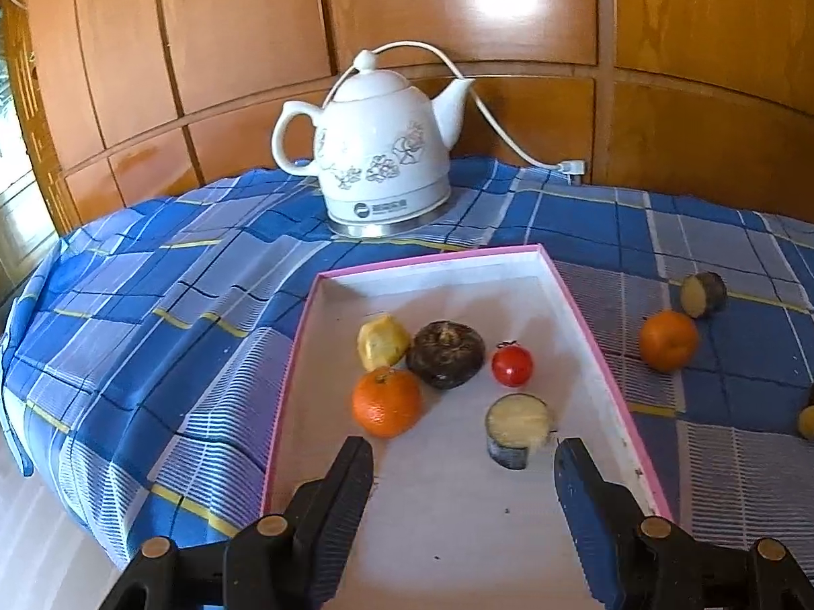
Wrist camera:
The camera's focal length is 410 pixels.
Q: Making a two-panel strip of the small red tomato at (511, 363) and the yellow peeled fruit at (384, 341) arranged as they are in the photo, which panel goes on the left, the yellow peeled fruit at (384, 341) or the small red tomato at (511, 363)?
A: The yellow peeled fruit.
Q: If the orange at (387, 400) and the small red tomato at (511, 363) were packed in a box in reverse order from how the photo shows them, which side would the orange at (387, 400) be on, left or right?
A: Right.
